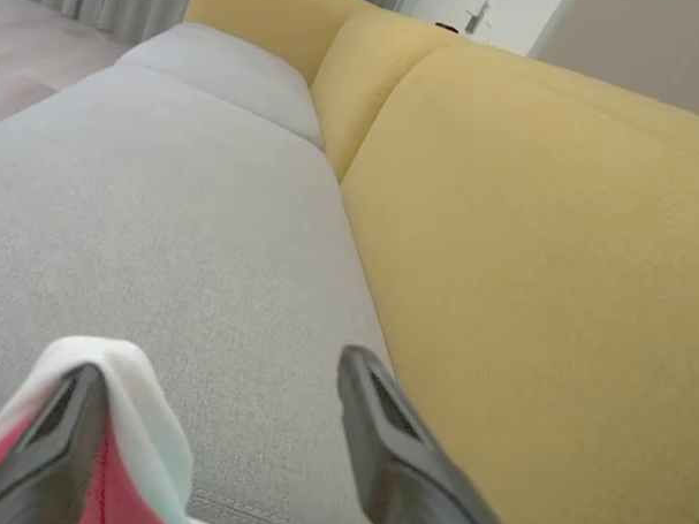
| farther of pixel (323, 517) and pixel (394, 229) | Pixel (394, 229). |
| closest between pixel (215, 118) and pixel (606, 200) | Pixel (606, 200). |
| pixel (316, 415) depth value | 18.1 in. |
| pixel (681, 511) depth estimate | 14.1 in. |
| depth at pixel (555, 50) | 56.9 in. |
